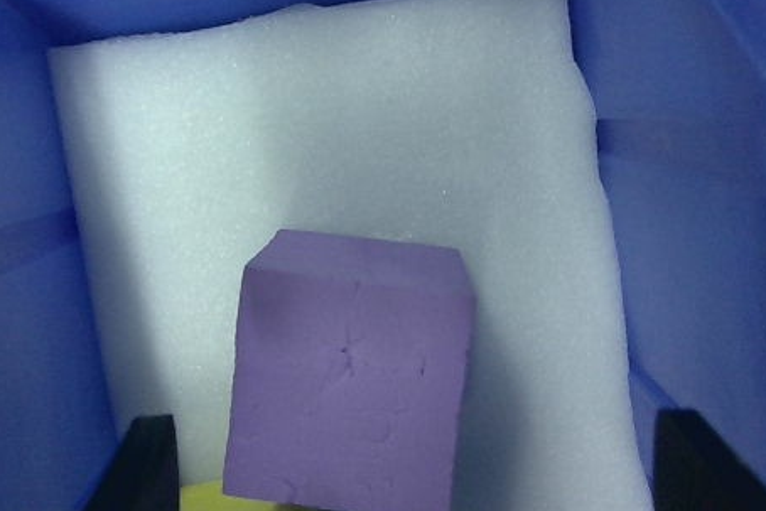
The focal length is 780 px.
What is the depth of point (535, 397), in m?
0.257
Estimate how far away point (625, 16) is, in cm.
20.5
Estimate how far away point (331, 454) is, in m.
0.196
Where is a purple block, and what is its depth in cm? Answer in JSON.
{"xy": [353, 334], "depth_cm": 19.4}
